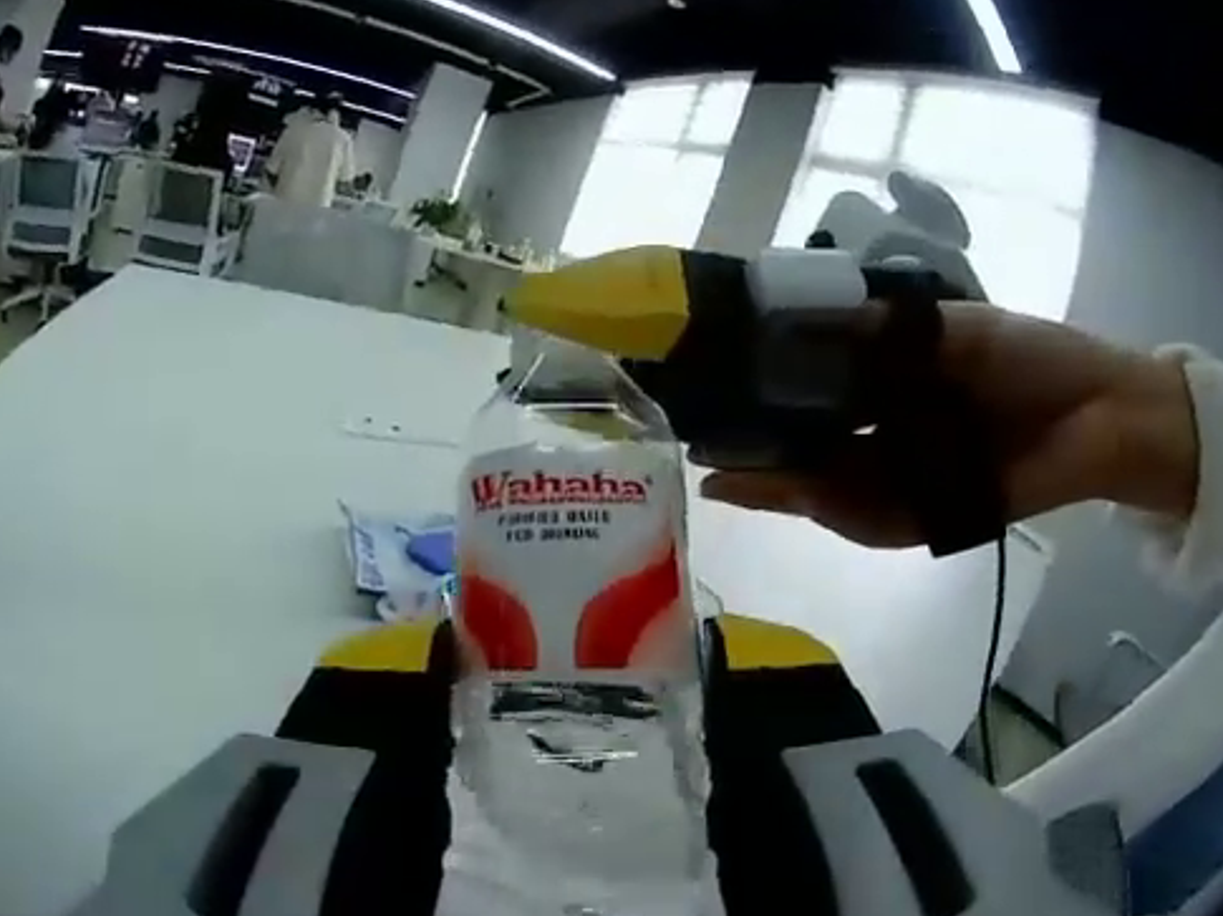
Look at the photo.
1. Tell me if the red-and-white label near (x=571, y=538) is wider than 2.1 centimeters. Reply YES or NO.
YES
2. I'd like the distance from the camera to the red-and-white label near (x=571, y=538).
about 9.8 centimeters
